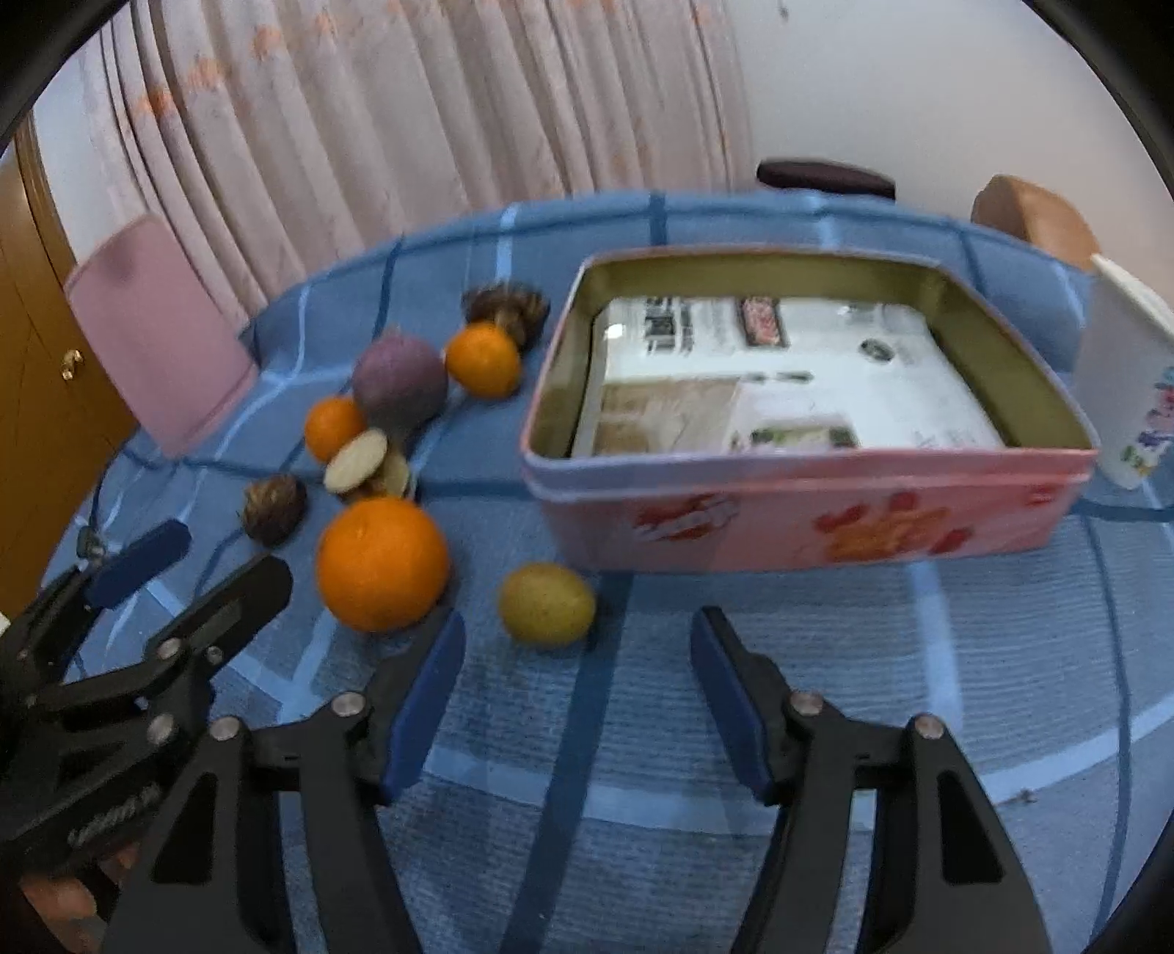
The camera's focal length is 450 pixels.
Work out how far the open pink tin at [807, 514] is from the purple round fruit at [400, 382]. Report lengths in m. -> about 0.170 m
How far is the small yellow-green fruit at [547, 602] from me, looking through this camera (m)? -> about 0.117 m
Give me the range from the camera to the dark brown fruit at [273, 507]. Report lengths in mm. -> about 178 mm
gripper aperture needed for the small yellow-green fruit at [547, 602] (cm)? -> about 2.7 cm
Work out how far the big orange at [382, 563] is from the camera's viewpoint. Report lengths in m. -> about 0.126 m
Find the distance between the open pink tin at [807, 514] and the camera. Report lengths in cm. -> about 10.7 cm
